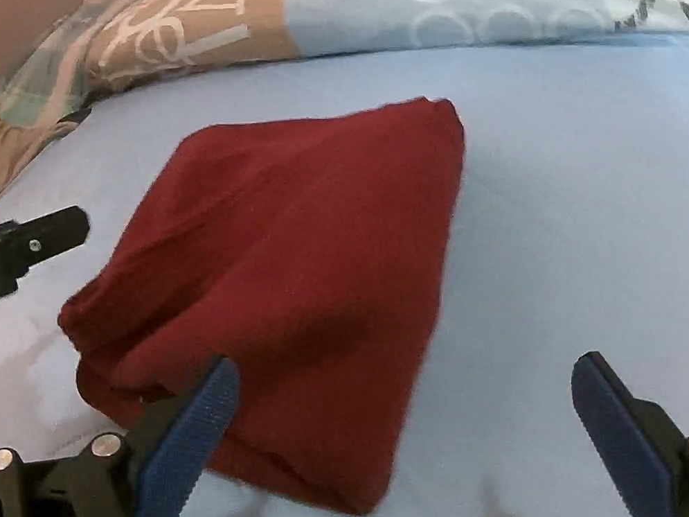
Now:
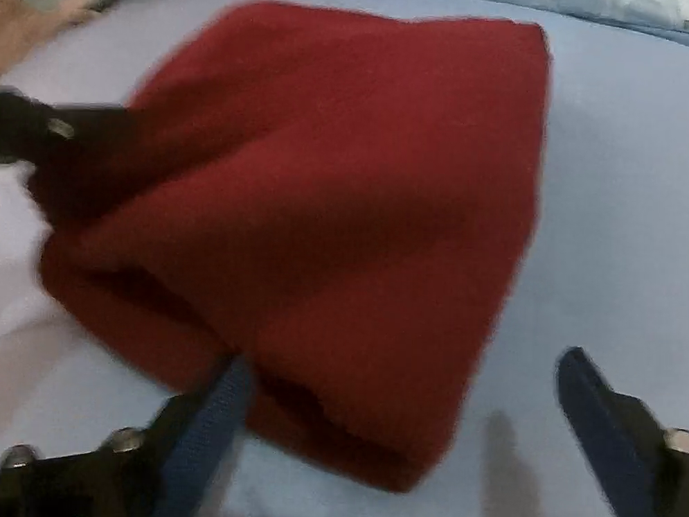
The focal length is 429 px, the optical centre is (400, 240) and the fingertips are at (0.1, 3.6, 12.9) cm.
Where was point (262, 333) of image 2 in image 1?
[247, 418]
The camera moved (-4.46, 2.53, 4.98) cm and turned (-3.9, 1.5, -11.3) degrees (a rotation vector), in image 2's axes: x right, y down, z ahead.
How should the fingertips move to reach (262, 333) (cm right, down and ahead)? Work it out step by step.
Match in image 1: (247, 418)
Lens distortion: too large to triangulate
Estimated depth ≈ 12.3 cm
Right of the camera ≈ -4.2 cm
Down from the camera ≈ 2.8 cm
From the fingertips = (right, down, depth) − fingertips = (-4.2, 2.8, 12.3) − (0.1, 3.6, 12.9) = (-4.3, -0.8, -0.6) cm
Would the fingertips close on that exact spot? maybe
